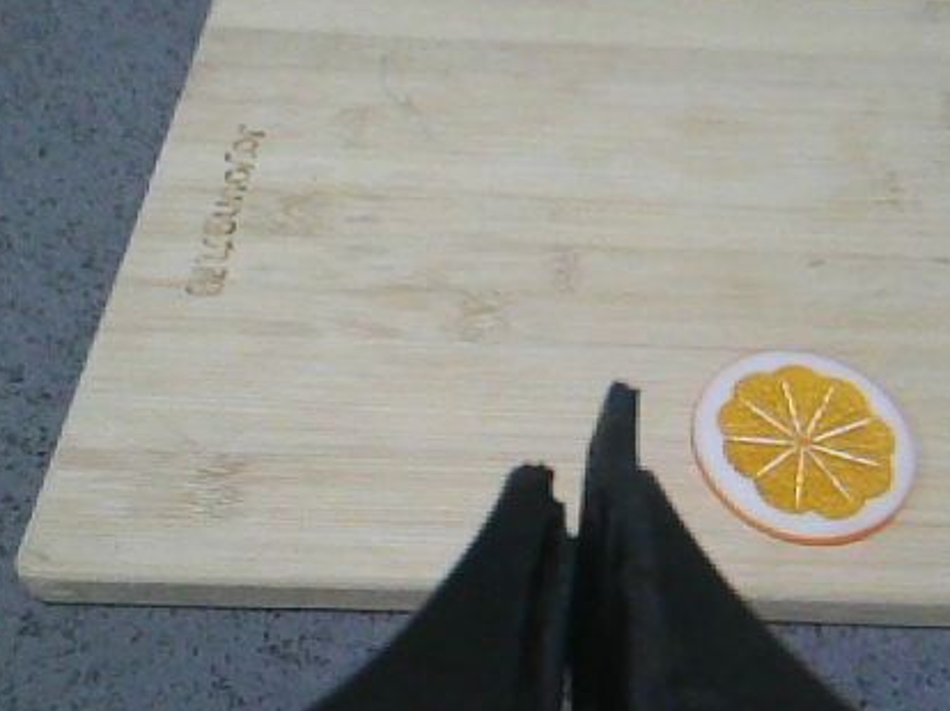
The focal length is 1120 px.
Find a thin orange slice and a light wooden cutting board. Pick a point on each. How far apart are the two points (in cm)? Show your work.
Thin orange slice: pixel (804, 446), depth ≈ 29.4 cm
Light wooden cutting board: pixel (450, 205), depth ≈ 34.9 cm
Offset in the image plane ≈ 12.0 cm
Depth offset = 34.9 - 29.4 = 5.5 cm
Straight-line distance = √(offset in the image plane² + depth offset²) = √(12.0² + 5.5²) = 13.2 cm
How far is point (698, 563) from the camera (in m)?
0.099
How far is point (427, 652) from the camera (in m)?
0.081
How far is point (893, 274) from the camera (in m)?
0.339
